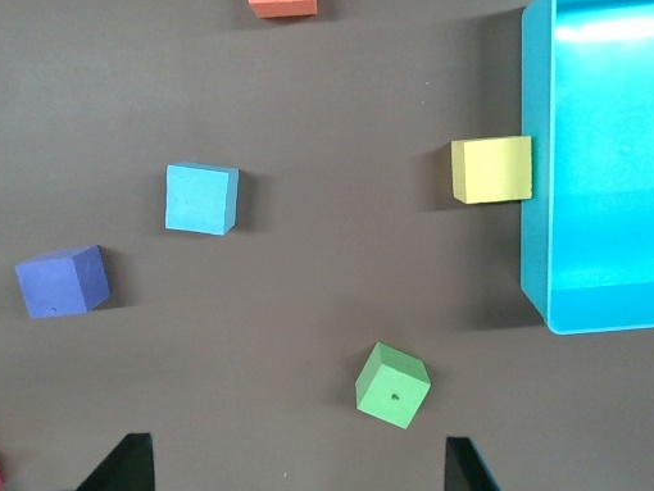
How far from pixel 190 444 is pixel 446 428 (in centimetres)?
32.2

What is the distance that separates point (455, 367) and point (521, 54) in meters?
0.352

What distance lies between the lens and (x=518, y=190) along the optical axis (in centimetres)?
48.1

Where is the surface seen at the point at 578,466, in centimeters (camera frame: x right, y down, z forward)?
(32.0, 28.1, 60.8)

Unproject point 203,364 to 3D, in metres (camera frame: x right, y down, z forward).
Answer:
(-0.148, 0.143, 0.591)

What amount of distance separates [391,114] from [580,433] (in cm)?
45.3

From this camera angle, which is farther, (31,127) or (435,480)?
(435,480)

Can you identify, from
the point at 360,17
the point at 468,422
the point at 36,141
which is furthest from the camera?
the point at 468,422

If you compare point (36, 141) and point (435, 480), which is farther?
point (435, 480)

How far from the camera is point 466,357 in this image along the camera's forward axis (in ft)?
1.905

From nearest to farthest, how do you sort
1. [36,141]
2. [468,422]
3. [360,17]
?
[360,17], [36,141], [468,422]

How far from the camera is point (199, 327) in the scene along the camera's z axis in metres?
0.581

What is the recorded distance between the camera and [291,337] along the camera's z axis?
581 millimetres

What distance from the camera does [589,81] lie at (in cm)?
51.2

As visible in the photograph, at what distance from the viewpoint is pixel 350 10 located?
0.505 metres

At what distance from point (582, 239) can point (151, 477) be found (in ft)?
1.735

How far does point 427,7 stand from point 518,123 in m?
0.151

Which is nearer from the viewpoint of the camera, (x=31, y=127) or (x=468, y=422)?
(x=31, y=127)

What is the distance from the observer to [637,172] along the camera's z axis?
1.738 feet

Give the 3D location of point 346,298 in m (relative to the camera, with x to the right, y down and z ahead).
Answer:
(0.023, 0.061, 0.569)

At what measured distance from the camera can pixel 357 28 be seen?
50.8cm

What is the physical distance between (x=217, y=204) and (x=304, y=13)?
207 mm

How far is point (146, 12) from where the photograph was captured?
51.0 centimetres
